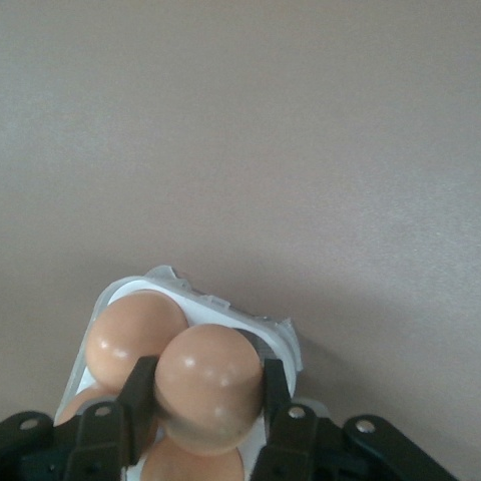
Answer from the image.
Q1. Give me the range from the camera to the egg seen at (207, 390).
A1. Its depth is about 130 mm.

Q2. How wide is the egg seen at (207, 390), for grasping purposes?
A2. Around 38 mm across.

